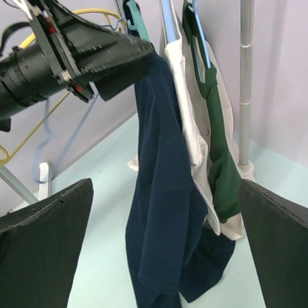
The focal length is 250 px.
the spot at (294, 270) range from camera: 8.2 cm
nearer item, the upright pole at (246, 83) vs the white garment at (191, 141): the white garment
the spot at (5, 171) distance from lens: 59.1 cm
direct distance the white garment at (191, 141)–the upright pole at (246, 83): 23.2 cm
the spot at (159, 215) or the spot at (37, 195) farther away: the spot at (37, 195)
distance camera to the spot at (37, 128): 76.4 cm
the spot at (249, 191) range from camera: 12.7 cm
the spot at (137, 231) z distance from camera: 55.0 cm
